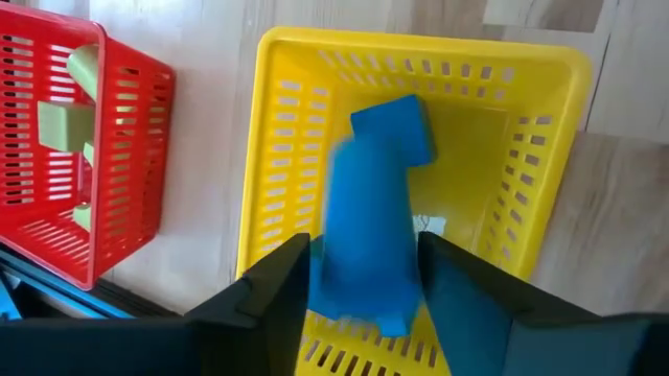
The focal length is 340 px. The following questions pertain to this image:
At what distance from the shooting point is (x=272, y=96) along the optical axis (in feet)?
0.456

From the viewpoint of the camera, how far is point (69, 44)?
0.234 metres

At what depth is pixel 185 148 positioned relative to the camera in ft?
0.756

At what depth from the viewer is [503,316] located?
0.062 m

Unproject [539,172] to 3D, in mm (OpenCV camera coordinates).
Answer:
(67, -6, 111)

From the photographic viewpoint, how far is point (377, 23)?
0.559ft

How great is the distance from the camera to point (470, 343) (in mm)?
74

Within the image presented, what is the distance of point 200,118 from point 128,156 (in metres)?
0.049

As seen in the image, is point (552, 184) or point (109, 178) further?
point (109, 178)

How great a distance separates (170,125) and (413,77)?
17.1 centimetres

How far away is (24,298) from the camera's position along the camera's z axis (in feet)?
1.034

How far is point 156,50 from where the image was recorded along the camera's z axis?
226 millimetres

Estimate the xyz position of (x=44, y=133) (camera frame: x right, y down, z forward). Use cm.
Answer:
(-20.3, -4.0, 23.2)

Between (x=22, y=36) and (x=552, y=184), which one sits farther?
(x=22, y=36)

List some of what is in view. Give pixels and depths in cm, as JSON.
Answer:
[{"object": "blurred blue block", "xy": [366, 245], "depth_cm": 9.8}, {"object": "yellow basket", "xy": [544, 125], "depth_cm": 11.7}]

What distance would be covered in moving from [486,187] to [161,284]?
0.802 feet

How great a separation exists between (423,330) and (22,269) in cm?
35.4

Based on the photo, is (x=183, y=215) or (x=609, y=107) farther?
(x=183, y=215)
